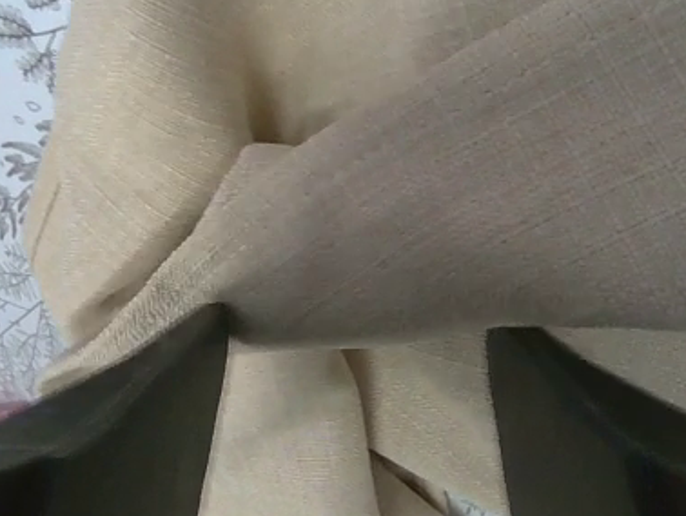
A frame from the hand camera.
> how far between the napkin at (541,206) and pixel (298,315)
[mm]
50mm
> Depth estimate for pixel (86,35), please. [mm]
149mm
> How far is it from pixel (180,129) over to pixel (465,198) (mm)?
68mm
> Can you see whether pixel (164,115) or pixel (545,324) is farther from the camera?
pixel (164,115)
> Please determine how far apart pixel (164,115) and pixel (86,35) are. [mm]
23mm
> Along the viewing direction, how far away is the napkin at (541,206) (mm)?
117mm
